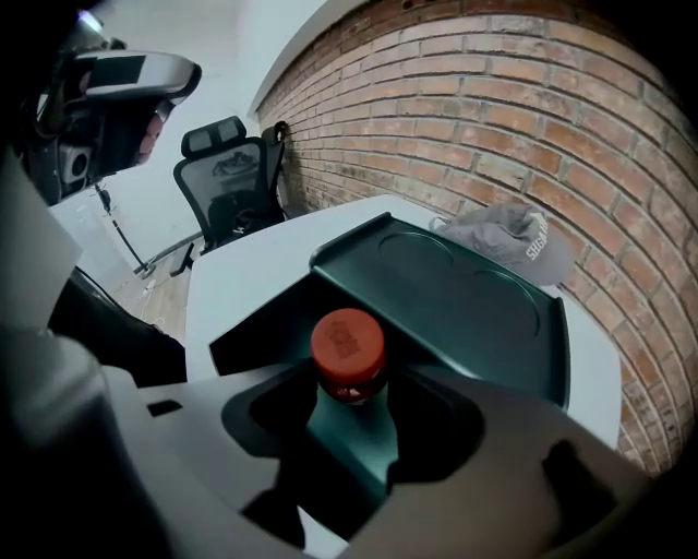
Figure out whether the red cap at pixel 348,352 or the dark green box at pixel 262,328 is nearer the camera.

the red cap

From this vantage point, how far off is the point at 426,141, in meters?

0.338 meters

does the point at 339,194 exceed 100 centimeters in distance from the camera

no

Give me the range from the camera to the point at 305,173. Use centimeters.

102.3 centimeters

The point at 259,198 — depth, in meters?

0.883 meters

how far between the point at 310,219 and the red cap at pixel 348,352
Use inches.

14.6 inches

